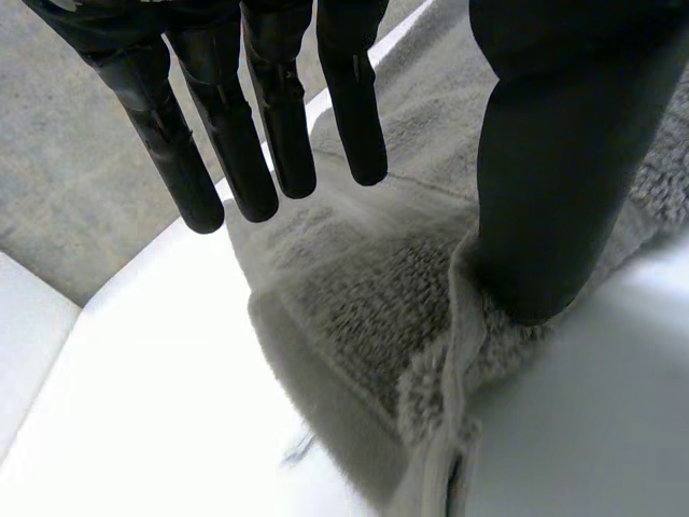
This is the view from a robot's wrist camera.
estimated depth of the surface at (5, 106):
53.4 cm
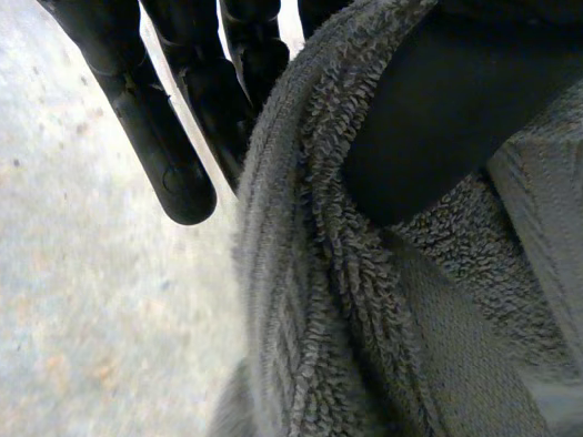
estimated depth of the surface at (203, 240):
69.4 cm
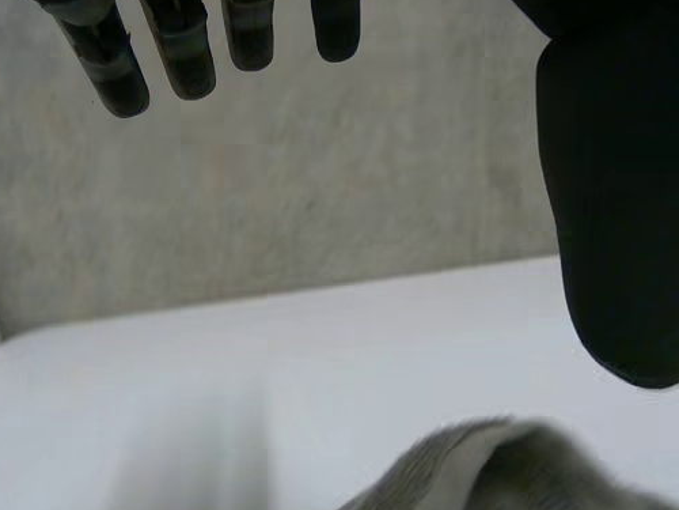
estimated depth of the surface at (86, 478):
35.6 cm
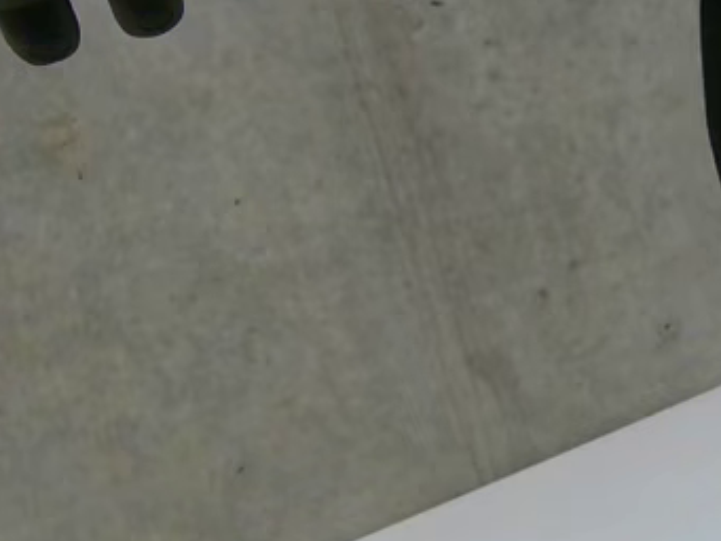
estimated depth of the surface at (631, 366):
78.3 cm
